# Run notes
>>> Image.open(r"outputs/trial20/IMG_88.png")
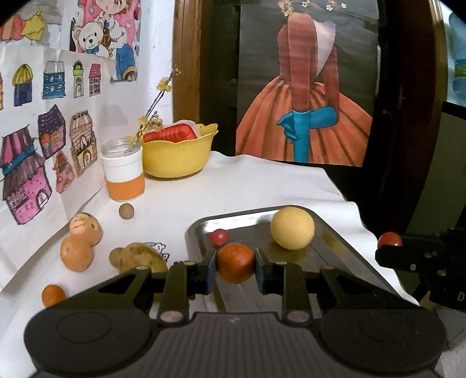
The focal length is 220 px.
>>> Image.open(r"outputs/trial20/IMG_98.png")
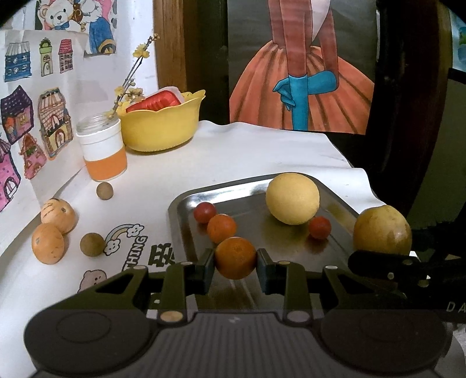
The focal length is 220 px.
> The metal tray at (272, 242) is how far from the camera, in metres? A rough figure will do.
about 0.22 metres
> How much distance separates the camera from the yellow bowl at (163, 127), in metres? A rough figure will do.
about 0.36 metres
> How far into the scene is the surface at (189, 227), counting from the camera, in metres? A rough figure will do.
about 0.24 metres
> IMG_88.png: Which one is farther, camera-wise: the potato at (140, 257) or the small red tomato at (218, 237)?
the small red tomato
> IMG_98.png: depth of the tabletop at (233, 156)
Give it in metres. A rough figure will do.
about 0.39 metres
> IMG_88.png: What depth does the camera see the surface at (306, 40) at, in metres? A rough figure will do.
about 0.62 metres
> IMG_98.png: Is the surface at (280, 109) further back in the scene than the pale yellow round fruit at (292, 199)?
yep
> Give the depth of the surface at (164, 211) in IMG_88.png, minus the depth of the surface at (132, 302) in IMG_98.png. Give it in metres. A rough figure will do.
0.30 metres
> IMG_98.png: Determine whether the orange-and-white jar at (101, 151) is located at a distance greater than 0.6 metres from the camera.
nope
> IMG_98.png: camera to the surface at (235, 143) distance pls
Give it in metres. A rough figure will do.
about 0.44 metres
